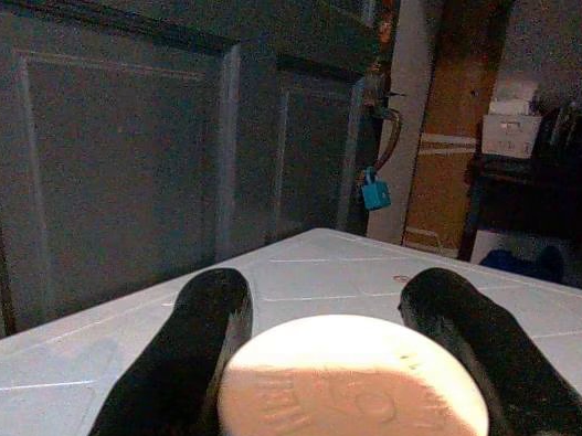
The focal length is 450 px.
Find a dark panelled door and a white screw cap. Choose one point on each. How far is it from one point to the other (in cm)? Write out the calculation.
Dark panelled door: pixel (107, 166), depth ~ 37.2 cm
White screw cap: pixel (351, 412), depth ~ 6.2 cm
Gap across the image ~ 19.1 cm
Depth gap = 37.2 - 6.2 = 31.0 cm
Distance = sqrt(gap across the image**2 + depth gap**2) = sqrt(19.1**2 + 31.0**2) = 36.4 cm
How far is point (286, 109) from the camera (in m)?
0.57
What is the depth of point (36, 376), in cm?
27.9
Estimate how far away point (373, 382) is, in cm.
6.7
